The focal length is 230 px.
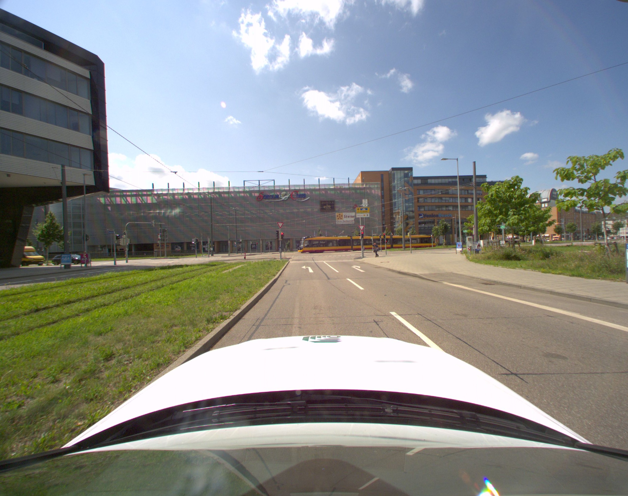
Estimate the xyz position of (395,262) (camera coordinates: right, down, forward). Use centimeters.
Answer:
(604, 126, 1844)

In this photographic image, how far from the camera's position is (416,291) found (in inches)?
306

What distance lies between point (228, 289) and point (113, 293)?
382cm

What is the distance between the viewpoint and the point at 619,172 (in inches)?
369

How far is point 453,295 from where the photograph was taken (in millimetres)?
7064

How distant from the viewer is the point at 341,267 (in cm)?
1759

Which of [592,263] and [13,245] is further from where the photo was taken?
[13,245]

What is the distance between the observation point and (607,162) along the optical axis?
10.5 m

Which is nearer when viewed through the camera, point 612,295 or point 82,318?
point 82,318

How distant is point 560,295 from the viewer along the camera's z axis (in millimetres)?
6870

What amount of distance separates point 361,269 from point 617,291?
34.0 feet

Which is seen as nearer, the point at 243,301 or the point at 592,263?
the point at 243,301

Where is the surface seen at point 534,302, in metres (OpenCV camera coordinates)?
(5.56, 1.42, 6.04)

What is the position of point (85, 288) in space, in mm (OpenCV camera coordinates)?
(-8603, 1541, 8693)

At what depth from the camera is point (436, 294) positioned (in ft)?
24.0

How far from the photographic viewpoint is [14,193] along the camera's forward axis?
79.6ft

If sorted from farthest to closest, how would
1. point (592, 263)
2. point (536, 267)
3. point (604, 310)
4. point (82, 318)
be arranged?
point (536, 267), point (592, 263), point (604, 310), point (82, 318)

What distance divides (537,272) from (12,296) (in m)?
20.0

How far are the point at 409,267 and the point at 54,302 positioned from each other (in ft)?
51.2

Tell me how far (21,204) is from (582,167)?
44381 mm

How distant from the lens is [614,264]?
870 centimetres

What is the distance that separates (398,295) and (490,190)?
1530 cm

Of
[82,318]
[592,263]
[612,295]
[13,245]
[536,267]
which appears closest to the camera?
[82,318]
